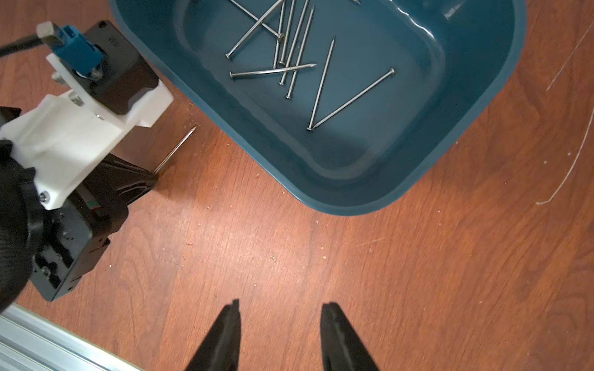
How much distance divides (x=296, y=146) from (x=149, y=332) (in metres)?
0.226

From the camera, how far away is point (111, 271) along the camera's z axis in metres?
0.251

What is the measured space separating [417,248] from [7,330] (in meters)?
0.434

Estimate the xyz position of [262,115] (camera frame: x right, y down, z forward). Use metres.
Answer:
(-0.029, -0.055, 0.212)

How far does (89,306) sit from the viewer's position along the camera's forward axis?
0.258 metres

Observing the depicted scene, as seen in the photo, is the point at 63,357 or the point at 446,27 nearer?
the point at 446,27

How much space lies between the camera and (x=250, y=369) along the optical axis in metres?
0.245

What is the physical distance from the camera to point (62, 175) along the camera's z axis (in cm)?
13.1

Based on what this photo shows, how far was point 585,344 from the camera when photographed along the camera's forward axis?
0.684 ft

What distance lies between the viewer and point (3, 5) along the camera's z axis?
23.0 centimetres

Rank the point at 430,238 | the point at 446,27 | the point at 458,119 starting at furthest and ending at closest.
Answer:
the point at 430,238
the point at 446,27
the point at 458,119

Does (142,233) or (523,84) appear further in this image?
(142,233)

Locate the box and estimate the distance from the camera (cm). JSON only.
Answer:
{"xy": [502, 69], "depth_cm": 13.6}

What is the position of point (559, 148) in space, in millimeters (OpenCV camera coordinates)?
(191, -26, 194)

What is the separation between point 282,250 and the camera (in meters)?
0.228

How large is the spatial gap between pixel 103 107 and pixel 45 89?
0.607ft

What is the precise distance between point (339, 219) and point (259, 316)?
0.113 metres

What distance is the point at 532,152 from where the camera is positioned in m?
0.197
